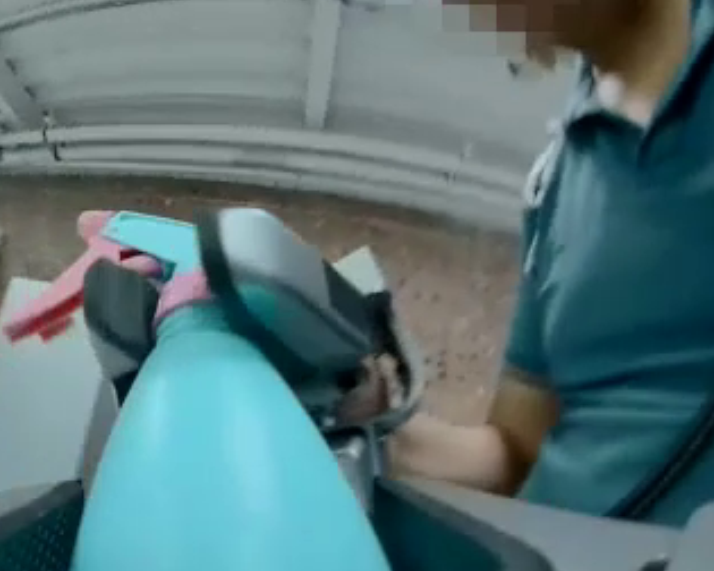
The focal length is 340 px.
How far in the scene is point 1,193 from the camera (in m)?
1.53

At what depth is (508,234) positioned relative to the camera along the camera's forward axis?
237.3cm

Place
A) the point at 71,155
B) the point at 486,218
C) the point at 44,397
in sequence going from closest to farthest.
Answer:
the point at 44,397 → the point at 71,155 → the point at 486,218

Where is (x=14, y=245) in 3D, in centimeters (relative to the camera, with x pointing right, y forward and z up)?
(-208.8, 144.5, 32.0)

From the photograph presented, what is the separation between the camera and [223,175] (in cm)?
195.0

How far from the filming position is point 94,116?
66.71 inches

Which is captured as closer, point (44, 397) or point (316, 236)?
point (44, 397)

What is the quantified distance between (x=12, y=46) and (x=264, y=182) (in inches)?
69.34

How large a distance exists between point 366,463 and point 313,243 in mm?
1861

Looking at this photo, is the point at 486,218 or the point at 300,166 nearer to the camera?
the point at 300,166

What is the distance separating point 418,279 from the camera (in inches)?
81.05

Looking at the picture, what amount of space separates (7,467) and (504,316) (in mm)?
2542

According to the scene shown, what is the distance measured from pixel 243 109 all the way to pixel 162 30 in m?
0.66

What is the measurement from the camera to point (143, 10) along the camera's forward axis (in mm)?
1210

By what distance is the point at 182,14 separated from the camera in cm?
128.8

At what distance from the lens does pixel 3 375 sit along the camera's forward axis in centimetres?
75.8

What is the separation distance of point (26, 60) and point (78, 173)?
81.9cm

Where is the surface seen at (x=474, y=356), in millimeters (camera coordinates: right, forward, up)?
(666, 1979, -383)

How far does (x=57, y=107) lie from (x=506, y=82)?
2.71 meters

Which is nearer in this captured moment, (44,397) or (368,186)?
(44,397)

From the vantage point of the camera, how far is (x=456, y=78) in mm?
1737

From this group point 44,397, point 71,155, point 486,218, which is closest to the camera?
point 44,397

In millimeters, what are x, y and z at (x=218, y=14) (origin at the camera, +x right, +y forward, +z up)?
(-536, 1329, 1308)
